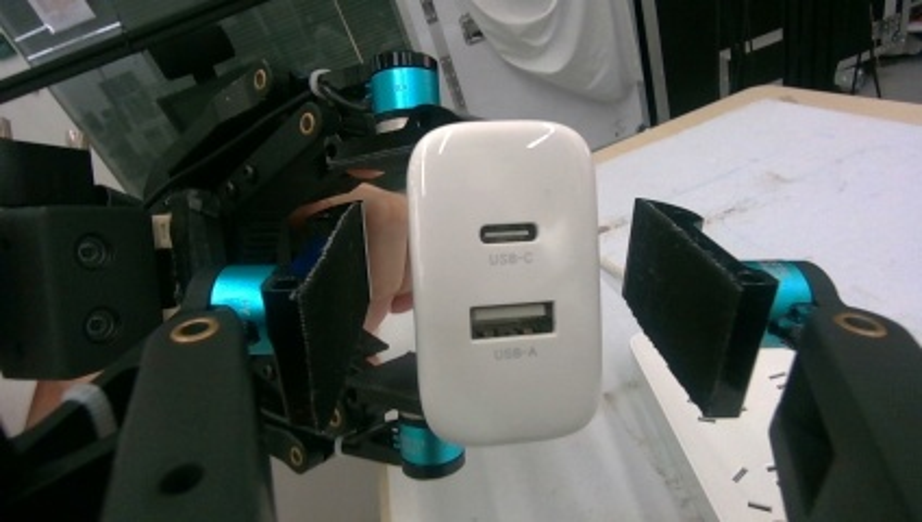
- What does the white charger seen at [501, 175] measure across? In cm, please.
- 2.8 centimetres.
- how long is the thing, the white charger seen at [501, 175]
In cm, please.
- 4.8 centimetres.
